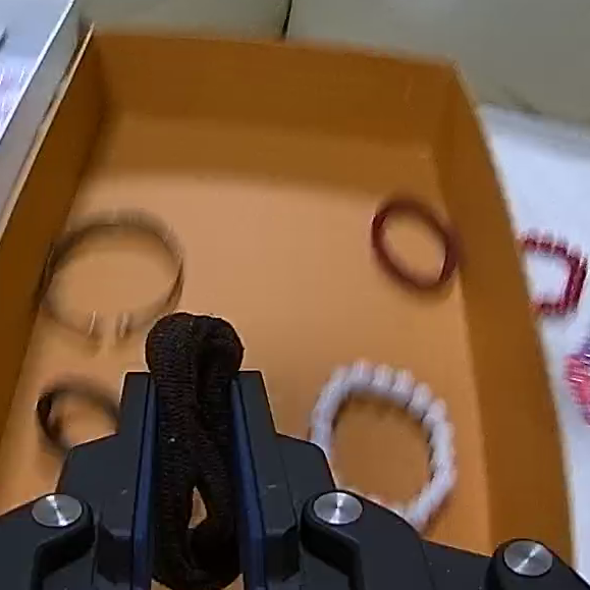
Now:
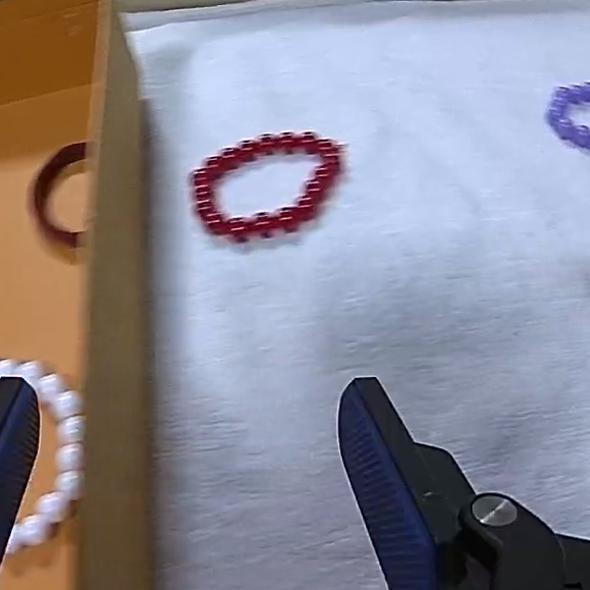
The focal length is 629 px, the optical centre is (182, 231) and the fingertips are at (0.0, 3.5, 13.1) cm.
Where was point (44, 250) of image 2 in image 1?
[385, 285]
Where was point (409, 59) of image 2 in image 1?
out of view
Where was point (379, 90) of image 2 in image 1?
out of view
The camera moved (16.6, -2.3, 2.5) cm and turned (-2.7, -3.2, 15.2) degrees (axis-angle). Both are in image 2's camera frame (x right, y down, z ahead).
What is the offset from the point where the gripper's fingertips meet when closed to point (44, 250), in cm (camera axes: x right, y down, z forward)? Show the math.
Same point in image 1: (385, 285)
Lens distortion: small
Without the rotation = (385, 285) rotated by (2.7, 3.2, -15.2) degrees = (427, 196)
Disparity in x = 427 - 44 = 383 px
Pixels from centre = 427 - 182 = 245 px
Depth = (focal length × move right - pixels from centre × move ahead) / disparity = (629 × 16.6 - 245 × 2.5) / 383 = (10441.4 - 612.5) / 383 = 9828.9 / 383 = 25.7 cm
Right of the camera = (x - centre x) × depth / focal length = (44 - 182) × 25.7 / 629 = -5.6 cm
Down from the camera = (y - centre y) × depth / focal length = (250 - 231) × 25.7 / 629 = 0.8 cm
Offset = (right, down, depth) - fingertips = (-5.6, 0.8, 25.7) - (0.0, 3.5, 13.1) = (-5.6, -2.7, 12.6) cm
Is that point where the fingertips would close? no
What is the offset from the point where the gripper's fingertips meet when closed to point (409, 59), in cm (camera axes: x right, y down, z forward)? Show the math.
Same point in image 1: out of view, so can't triangulate
Estimated depth ≈ 31.3 cm
Right of the camera ≈ 12.2 cm
Down from the camera ≈ -9.2 cm
Offset = (right, down, depth) - fingertips = (12.2, -9.2, 31.3) - (0.0, 3.5, 13.1) = (12.2, -12.7, 18.2) cm
Is that point where the fingertips would close? no
